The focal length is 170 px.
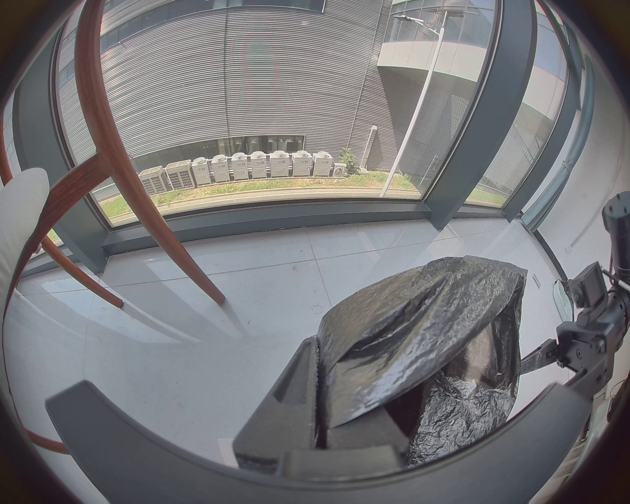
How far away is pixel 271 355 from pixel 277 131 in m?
0.574

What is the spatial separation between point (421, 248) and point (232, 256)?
70.0 cm

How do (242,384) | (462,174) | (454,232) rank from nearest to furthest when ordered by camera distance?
(242,384) → (462,174) → (454,232)

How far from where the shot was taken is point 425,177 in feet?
2.212

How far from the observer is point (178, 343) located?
30.9cm

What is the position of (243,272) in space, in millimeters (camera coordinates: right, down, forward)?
(-203, 58, 458)

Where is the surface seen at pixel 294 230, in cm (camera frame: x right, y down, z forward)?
(-7.1, -7.6, 58.6)

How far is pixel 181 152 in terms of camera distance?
362 mm

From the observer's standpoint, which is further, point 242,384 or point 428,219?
point 428,219

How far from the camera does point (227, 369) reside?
11.97 inches

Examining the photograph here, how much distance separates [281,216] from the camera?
1.777 feet

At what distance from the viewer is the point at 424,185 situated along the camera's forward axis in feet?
2.334

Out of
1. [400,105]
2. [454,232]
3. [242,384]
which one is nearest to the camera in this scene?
[242,384]

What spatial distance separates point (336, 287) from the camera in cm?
47.5

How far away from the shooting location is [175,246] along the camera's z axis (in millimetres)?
209

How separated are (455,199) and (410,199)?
0.215 metres

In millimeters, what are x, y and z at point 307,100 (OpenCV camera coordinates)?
(-21, -404, 363)

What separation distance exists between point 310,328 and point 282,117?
557mm

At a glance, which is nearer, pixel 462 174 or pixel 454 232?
pixel 462 174

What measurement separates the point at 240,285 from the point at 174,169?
40.5 centimetres

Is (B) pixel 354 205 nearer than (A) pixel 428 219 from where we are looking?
Yes

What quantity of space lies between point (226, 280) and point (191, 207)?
0.296m

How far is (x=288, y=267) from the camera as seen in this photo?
19.36 inches
